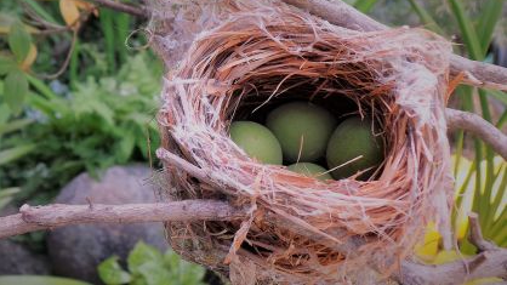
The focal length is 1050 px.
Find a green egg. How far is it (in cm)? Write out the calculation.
Position in the image: (301, 130)
Edges: (269, 113), (326, 143)
Apparent size = √((326 - 269)² + (143 - 113)²) = 64 px
Physical size ≈ 2.0 cm
Depth = focal length · physical size / apparent size = 1050 · 2.0 / 64 = 32.8 cm
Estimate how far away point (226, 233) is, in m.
0.287
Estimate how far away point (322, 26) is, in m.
0.308
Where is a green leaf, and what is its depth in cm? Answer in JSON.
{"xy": [28, 280], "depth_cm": 51.2}
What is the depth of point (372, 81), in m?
0.310
